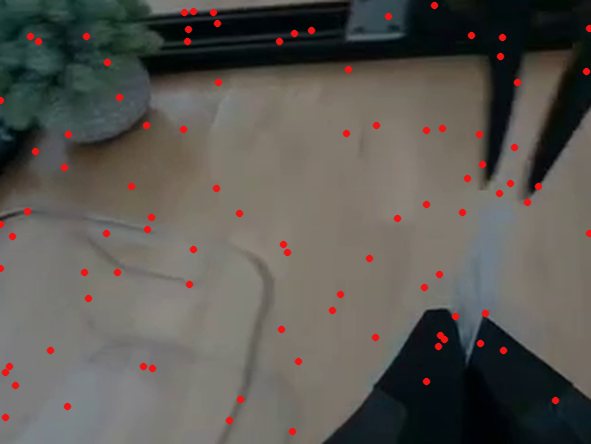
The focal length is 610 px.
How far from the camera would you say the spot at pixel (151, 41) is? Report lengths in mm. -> 496 millimetres.
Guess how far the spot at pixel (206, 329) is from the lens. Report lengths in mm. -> 393 millimetres.
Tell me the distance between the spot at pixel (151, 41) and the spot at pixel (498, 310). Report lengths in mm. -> 335 millimetres.
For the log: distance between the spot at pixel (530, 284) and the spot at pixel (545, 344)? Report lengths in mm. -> 43 millimetres.
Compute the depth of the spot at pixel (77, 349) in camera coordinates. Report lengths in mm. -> 405 millimetres.
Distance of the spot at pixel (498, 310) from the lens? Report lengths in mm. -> 351 millimetres.
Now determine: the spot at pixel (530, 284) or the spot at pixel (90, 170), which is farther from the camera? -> The spot at pixel (90, 170).
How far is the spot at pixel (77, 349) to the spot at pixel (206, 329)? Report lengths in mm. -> 82 millimetres.
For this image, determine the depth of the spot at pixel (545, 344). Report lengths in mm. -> 329 millimetres.
